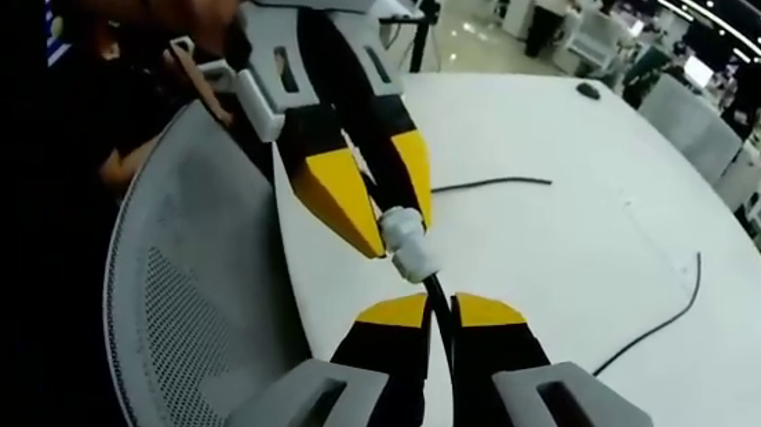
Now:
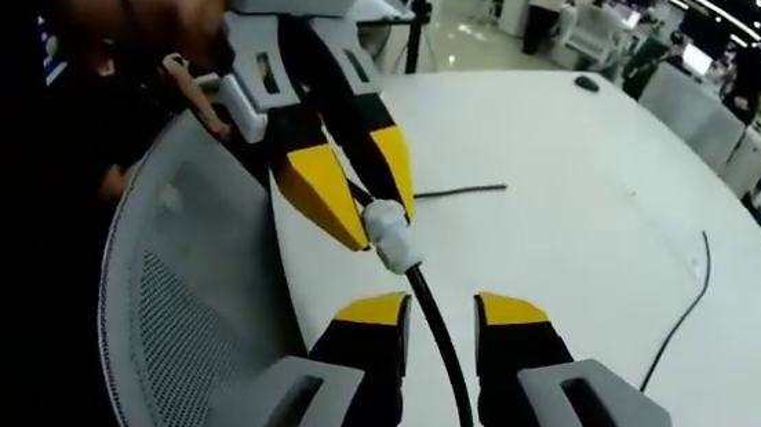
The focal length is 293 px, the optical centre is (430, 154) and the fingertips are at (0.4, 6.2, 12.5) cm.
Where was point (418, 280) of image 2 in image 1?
[436, 288]
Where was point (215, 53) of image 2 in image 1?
[228, 43]
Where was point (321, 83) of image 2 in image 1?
[341, 82]
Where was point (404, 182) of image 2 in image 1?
[423, 189]
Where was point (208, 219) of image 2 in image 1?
[212, 210]
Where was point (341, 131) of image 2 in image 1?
[359, 133]
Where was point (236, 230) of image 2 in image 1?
[239, 223]
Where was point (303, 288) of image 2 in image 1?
[306, 284]
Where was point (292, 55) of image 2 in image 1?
[312, 52]
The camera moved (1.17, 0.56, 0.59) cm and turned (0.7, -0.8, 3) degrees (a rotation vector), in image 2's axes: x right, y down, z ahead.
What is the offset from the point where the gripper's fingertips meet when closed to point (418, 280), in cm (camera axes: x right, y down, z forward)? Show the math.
Same point in image 1: (436, 288)
Lens distortion: small
Corrected for the turn = (436, 288) rotated by (-0.7, 0.8, -3) degrees = (447, 292)
Disparity in x = 447 - 418 = 29 px
Pixels from centre = 447 - 430 = 17 px
Depth = (focal length * move right - pixels from centre * move ahead) / disparity = (293 * 1.17 - 17 * 0.59) / 29 = (342.81 - 10.03) / 29 = 332.78 / 29 = 11.5 cm
Right of the camera ~ -0.5 cm
Down from the camera ~ 5.3 cm
Offset = (right, down, depth) - fingertips = (-0.5, 5.3, 11.5) - (0.4, 6.2, 12.5) = (-0.9, -0.9, -1.0) cm
Would closing now pinch that exact spot? yes
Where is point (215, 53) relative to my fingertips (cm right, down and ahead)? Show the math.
Same point in image 1: (228, 43)
Lens distortion: too large to triangulate
Depth by eye ~ 13.8 cm
Right of the camera ~ -13.4 cm
Down from the camera ~ -6.3 cm
Offset = (right, down, depth) - fingertips = (-13.4, -6.3, 13.8) - (0.4, 6.2, 12.5) = (-13.8, -12.5, 1.3) cm
Would closing now pinch that exact spot? no
